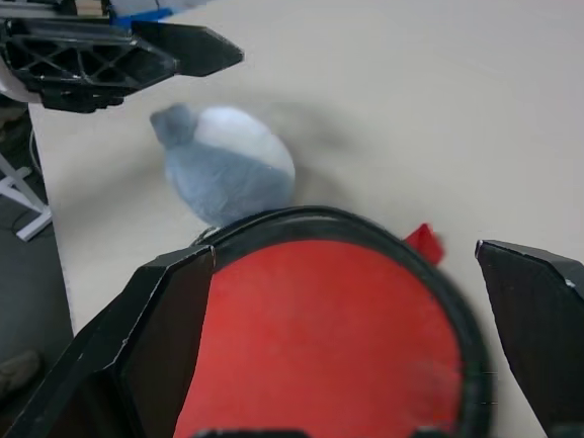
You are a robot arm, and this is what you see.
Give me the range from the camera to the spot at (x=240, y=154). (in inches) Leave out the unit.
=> 9.6
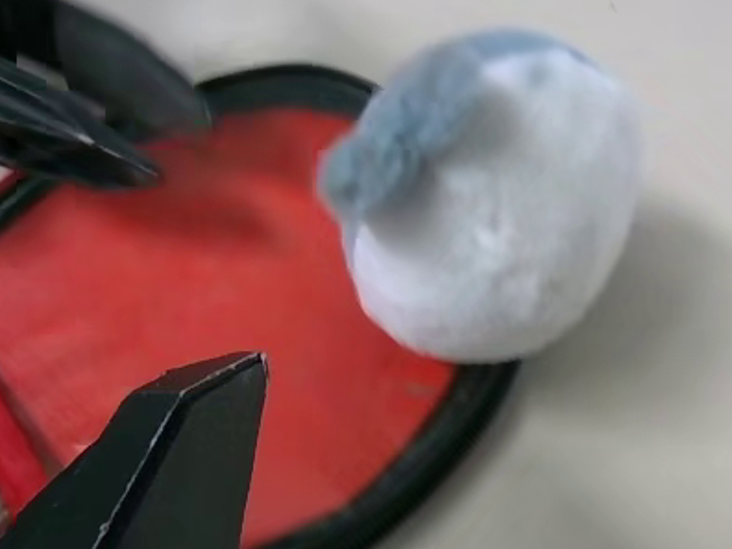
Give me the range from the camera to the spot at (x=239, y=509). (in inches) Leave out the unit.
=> 3.5
